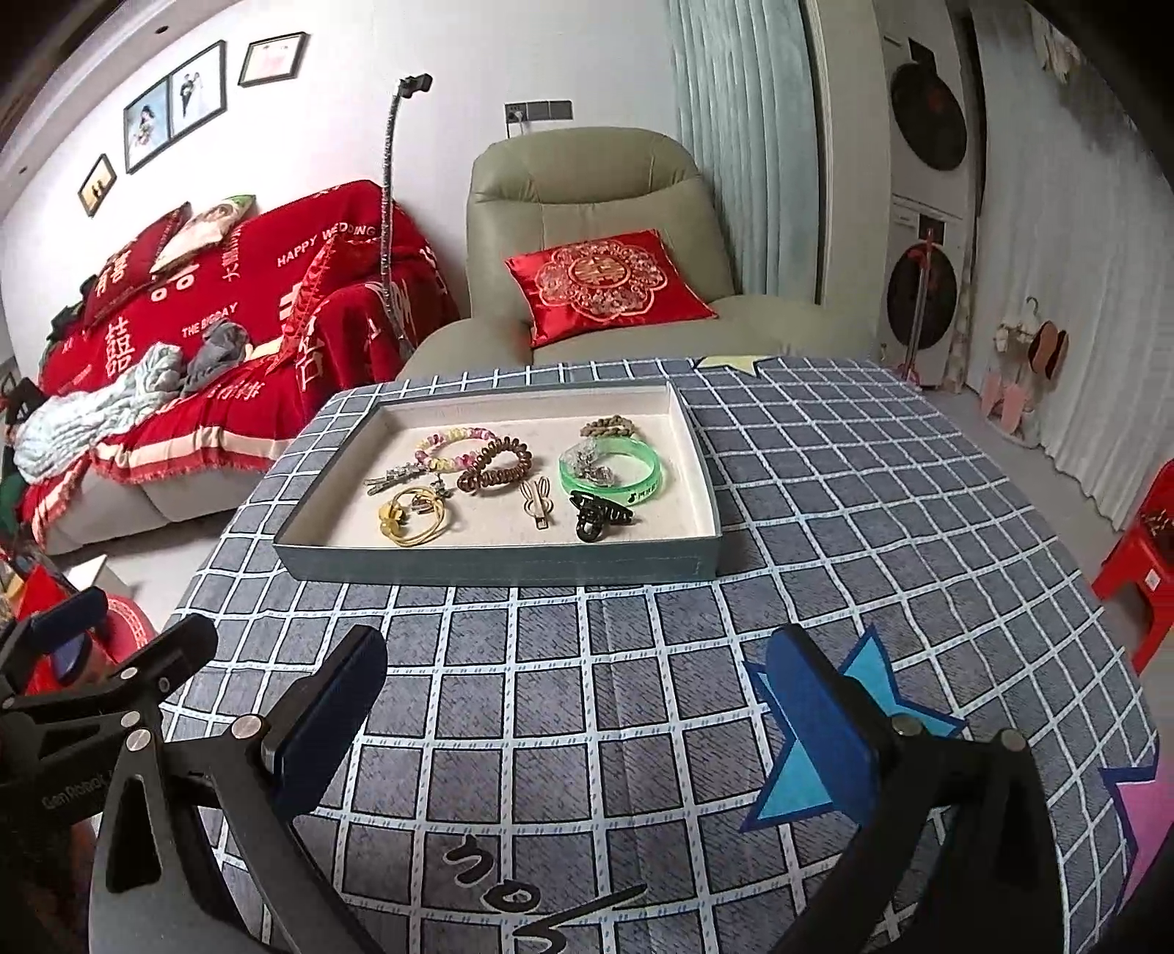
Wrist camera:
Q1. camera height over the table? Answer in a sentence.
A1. The camera is at 0.201 m.

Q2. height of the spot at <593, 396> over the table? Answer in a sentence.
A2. Its height is 0.021 m.

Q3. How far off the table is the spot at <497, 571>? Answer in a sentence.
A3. Its height is 0.016 m.

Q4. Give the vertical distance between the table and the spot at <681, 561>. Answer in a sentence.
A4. Its height is 0.018 m.

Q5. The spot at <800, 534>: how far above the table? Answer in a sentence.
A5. It's 0.000 m up.

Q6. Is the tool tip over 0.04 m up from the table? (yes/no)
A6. Yes

